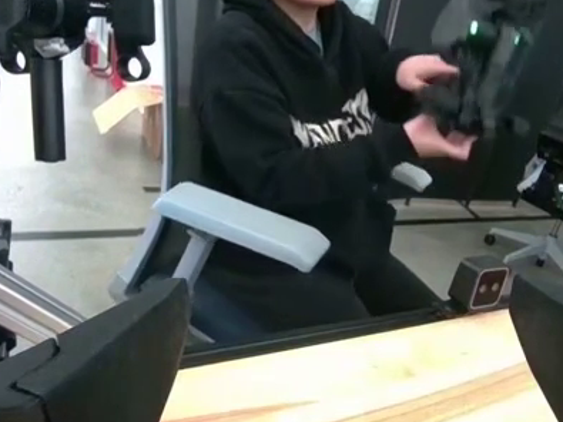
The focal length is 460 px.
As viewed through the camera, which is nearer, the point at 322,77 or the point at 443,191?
the point at 322,77

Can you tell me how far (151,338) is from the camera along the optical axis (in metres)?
0.087

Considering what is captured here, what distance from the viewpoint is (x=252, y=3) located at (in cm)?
66.4

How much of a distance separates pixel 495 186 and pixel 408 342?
3476 millimetres

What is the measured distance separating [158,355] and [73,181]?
275.3 centimetres

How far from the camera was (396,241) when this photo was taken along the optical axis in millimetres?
2707

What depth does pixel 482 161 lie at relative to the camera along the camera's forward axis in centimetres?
335.7

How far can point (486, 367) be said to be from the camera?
1.300 ft

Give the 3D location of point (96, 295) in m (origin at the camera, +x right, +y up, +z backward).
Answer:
(-0.692, -0.321, -1.789)

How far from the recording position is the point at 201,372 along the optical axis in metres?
0.358

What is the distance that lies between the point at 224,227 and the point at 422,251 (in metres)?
2.299

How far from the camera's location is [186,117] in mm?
704

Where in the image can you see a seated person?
(307,156)

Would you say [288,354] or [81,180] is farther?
[81,180]

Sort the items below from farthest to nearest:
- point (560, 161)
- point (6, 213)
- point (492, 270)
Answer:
point (6, 213)
point (560, 161)
point (492, 270)

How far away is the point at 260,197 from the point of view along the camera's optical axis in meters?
0.636

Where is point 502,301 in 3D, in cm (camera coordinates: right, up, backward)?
(23.8, -9.7, -47.7)

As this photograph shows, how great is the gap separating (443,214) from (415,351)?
3.012m
